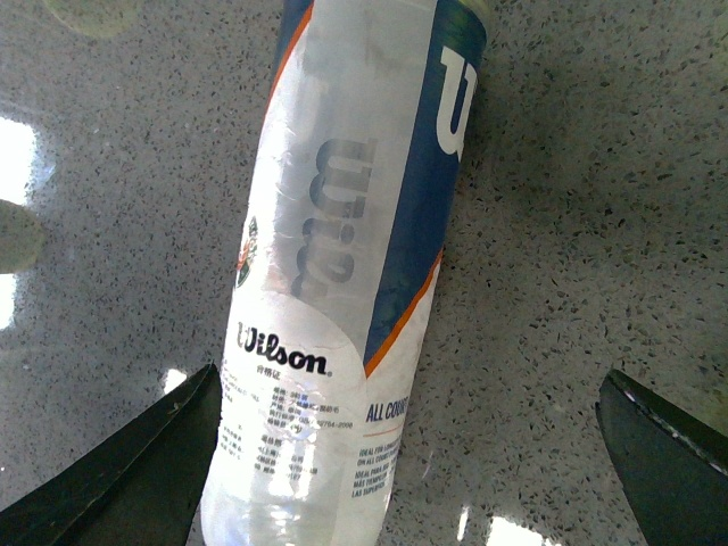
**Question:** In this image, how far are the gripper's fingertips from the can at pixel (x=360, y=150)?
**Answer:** 7.0 cm

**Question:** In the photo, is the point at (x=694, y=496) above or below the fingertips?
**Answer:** below

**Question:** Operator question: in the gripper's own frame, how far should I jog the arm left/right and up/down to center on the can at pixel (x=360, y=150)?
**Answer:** left: 0.9 cm / up: 3.5 cm

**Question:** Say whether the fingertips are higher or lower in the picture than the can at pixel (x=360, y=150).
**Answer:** lower

